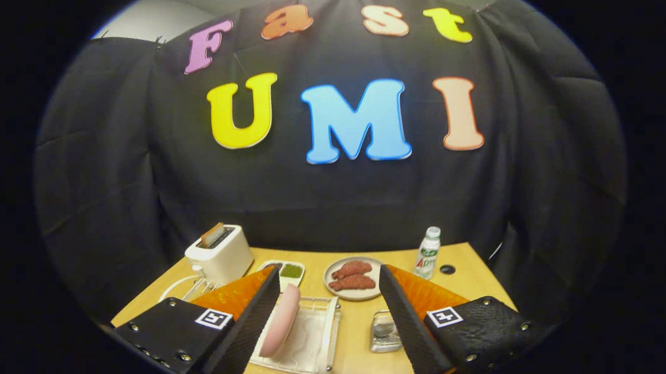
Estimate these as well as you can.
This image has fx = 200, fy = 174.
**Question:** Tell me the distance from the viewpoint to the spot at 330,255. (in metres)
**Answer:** 0.703 m

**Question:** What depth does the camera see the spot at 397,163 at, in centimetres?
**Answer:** 63.4 cm

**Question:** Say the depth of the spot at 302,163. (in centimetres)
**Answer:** 67.0 cm

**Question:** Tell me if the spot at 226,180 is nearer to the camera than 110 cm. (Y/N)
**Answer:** Y

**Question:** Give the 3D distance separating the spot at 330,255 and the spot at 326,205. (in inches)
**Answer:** 8.4 in

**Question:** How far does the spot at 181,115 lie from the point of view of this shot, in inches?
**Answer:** 26.2 in

